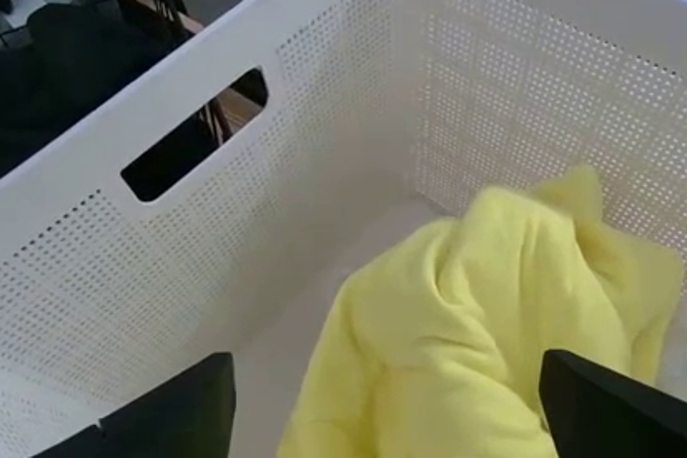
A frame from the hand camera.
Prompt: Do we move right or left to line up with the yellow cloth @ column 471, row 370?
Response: right

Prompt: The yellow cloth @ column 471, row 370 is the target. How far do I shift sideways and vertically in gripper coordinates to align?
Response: right 39 millimeters and down 53 millimeters

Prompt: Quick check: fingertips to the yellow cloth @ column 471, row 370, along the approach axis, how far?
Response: approximately 89 millimeters

